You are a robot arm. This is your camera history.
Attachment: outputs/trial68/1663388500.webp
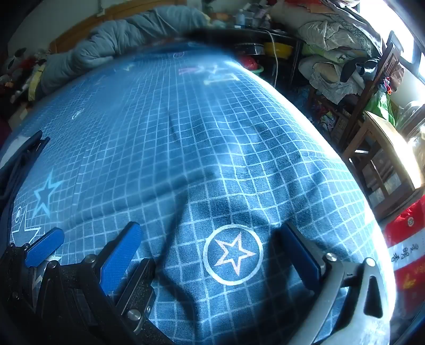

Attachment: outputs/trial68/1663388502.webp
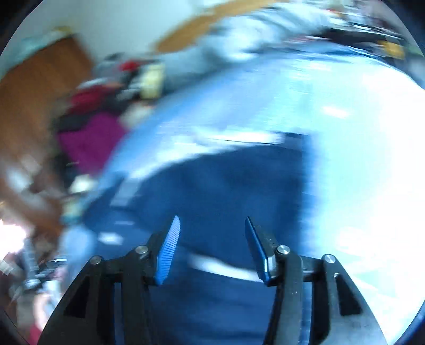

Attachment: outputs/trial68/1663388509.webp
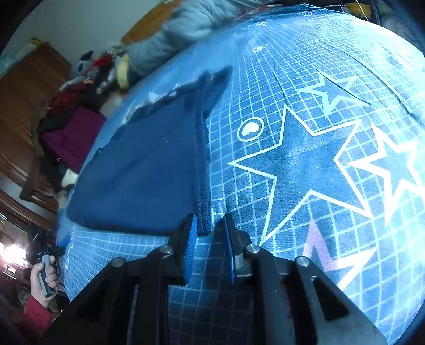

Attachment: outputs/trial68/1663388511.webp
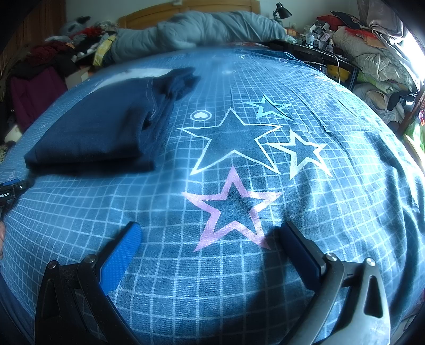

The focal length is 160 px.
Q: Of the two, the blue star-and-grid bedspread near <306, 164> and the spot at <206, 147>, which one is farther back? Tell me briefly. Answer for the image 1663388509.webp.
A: I'd go with the spot at <206, 147>.
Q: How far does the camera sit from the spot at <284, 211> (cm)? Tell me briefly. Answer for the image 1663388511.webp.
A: Approximately 11.2 cm.
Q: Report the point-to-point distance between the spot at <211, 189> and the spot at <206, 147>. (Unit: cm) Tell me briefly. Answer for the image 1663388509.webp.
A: Around 5.1 cm, point to point.
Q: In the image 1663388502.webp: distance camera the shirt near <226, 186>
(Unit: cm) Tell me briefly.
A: 26.0 cm or so.
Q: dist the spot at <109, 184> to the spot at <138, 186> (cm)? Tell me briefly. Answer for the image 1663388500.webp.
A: 4.3 cm
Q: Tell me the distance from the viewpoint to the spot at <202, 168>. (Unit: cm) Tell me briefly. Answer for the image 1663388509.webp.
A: I'd estimate 15.4 cm.
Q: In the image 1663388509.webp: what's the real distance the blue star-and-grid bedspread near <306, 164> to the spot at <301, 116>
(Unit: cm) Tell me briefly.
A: Just about 5.0 cm.
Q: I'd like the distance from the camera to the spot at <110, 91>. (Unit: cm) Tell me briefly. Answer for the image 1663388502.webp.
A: The camera is 102.8 cm from the spot at <110, 91>.
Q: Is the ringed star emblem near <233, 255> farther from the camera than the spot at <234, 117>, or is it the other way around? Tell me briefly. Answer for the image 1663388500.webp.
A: The spot at <234, 117> is more distant.
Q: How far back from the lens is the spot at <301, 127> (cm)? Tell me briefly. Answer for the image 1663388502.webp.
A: About 25.9 cm.
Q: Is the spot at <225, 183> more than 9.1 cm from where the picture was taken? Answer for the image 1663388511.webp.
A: yes
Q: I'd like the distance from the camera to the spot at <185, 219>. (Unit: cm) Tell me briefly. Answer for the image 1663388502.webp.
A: Roughly 25.6 cm from the viewpoint.
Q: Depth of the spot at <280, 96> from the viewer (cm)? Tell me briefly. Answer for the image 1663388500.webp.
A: I'd say 35.2 cm.
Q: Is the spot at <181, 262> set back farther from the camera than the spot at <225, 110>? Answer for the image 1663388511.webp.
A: no
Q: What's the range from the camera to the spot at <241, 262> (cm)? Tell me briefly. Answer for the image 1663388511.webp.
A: 9.2 cm.
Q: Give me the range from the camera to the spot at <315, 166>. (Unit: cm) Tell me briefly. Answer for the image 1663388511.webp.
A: About 13.4 cm from the camera.
